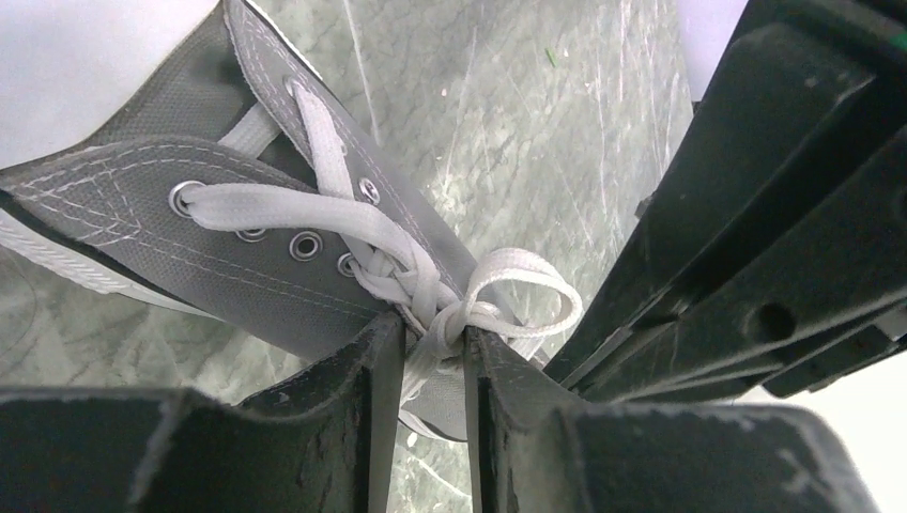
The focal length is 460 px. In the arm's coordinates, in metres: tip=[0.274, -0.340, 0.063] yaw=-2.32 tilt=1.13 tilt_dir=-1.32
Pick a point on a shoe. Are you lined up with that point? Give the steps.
Shoe: pixel (205, 195)
Going straight down, the gripper lands at: (332, 299)
Error right in the image ≈ -0.067 m
Error up in the image ≈ 0.032 m
Image right, in the arm's axes = (cos(yaw), sin(yaw)) = (cos(-2.32), sin(-2.32)) = (-0.681, -0.732)
Image up, in the arm's axes = (-sin(yaw), cos(yaw)) = (0.732, -0.681)
Move = error right × image right + error up × image up = -0.067 × (-0.681, -0.732) + 0.032 × (0.732, -0.681) = (0.069, 0.027) m
Goal = tip + move = (0.274, -0.340) + (0.069, 0.027) = (0.343, -0.313) m
Length of the move = √(0.069² + 0.027²) = 0.074 m
Lined up (within 0.02 m)? 0.074 ≥ 0.02, so no
